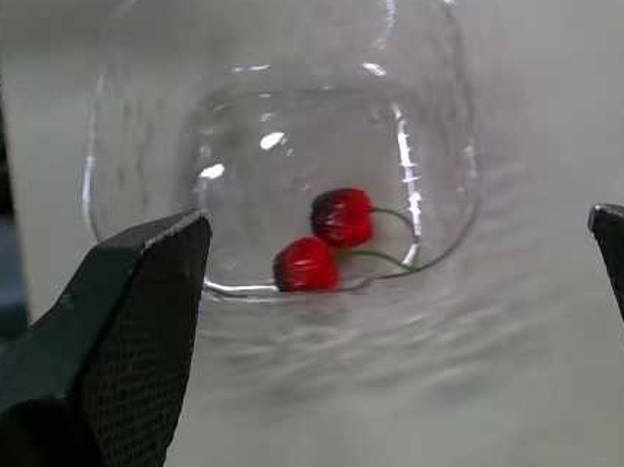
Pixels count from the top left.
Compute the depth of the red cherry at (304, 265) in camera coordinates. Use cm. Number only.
25.3
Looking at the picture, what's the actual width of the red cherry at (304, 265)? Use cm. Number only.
2.7
